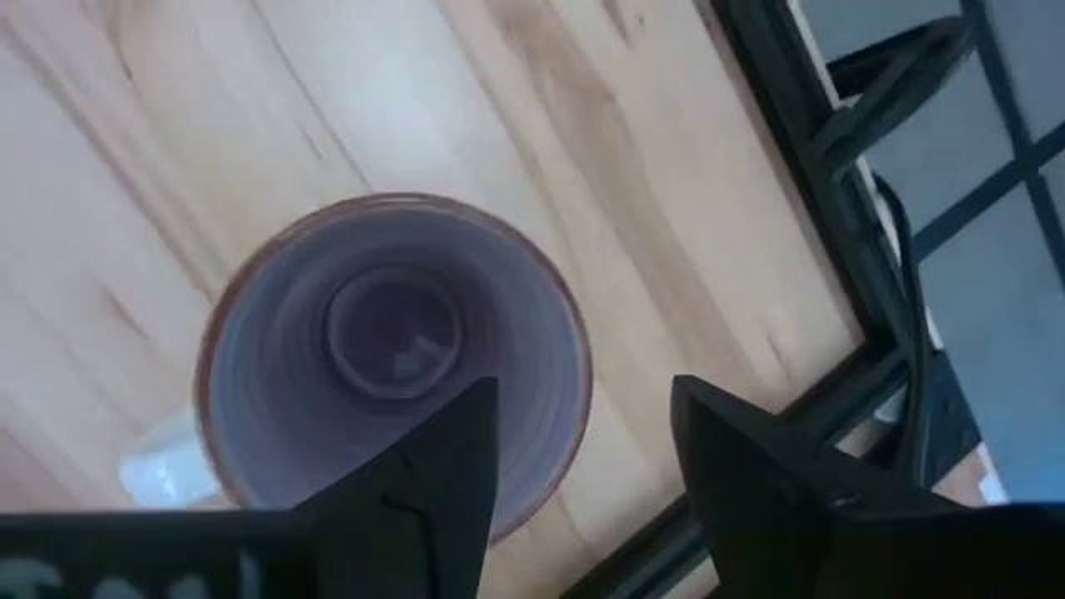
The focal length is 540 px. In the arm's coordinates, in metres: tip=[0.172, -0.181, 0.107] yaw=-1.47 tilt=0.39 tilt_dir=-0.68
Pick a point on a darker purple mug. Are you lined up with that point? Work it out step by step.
Darker purple mug: pixel (391, 360)
Where the gripper would land: (480, 323)
Error right in the image ~ -0.037 m
Error up in the image ~ -0.013 m
Image right, in the arm's axes = (cos(yaw), sin(yaw)) = (cos(-1.47), sin(-1.47)) = (0.101, -0.995)
Image up, in the arm's axes = (-sin(yaw), cos(yaw)) = (0.995, 0.101)
Move = error right * image right + error up * image up = -0.037 * (0.101, -0.995) + (-0.013) * (0.995, 0.101) = (-0.017, 0.036) m
New position = tip + move = (0.172, -0.181) + (-0.017, 0.036) = (0.155, -0.145) m
Length of the move = sqrt((-0.017)**2 + 0.036**2) = 0.040 m
Lined up (within 0.02 m)? 0.040 >= 0.02, so no
